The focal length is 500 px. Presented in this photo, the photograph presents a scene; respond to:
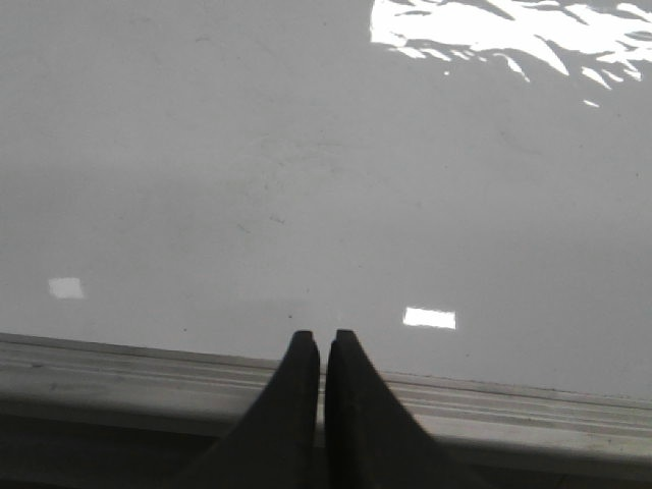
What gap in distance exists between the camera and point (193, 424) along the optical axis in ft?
0.49

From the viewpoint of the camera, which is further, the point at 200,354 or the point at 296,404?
the point at 200,354

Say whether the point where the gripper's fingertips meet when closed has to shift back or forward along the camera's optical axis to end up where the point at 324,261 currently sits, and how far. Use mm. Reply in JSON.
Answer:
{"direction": "forward", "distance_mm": 54}

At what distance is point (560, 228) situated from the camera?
17.2 cm

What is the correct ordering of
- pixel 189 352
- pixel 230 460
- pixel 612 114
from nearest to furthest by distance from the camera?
pixel 230 460 < pixel 189 352 < pixel 612 114

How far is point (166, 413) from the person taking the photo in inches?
5.86

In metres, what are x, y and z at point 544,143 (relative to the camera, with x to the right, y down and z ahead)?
(0.077, -0.029, 0.179)

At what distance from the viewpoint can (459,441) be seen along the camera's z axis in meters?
0.16

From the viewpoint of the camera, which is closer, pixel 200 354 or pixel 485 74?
pixel 200 354

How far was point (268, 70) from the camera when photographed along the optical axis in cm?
18.1

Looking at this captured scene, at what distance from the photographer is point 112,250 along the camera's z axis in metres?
0.17

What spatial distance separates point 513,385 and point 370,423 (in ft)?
0.36

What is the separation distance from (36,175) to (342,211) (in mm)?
104

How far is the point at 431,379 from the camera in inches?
6.62

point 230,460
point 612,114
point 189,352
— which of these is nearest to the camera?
point 230,460

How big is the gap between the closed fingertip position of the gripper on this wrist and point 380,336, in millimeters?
56

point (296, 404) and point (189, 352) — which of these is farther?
point (189, 352)

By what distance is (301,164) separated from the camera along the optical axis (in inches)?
6.97

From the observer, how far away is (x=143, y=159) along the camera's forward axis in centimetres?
17.2

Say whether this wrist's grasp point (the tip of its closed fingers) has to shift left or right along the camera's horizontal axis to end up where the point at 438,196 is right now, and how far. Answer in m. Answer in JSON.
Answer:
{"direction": "right", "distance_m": 0.039}

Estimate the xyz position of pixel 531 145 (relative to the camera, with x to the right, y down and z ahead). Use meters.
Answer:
(0.072, -0.028, 0.179)

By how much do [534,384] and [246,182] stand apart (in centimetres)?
11.8

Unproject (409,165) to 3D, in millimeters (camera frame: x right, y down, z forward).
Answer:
(29, -21, 178)

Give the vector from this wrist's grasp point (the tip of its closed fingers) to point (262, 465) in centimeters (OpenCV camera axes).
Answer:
(-0.8, -0.2, -5.0)

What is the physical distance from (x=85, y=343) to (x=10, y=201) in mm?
54

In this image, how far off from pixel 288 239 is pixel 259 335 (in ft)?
0.11
